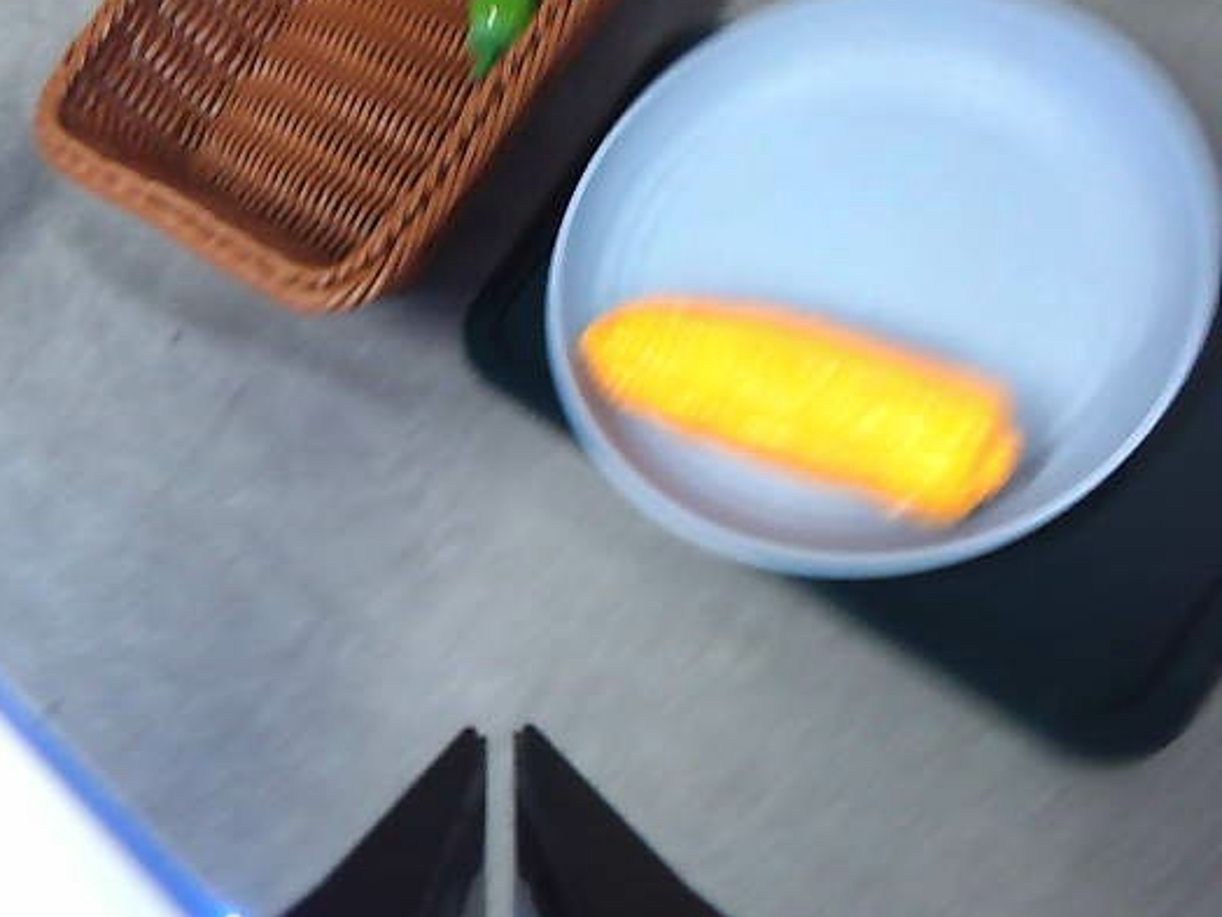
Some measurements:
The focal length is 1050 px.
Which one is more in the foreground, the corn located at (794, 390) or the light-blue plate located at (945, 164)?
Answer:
the corn
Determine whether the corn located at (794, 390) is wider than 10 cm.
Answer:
no
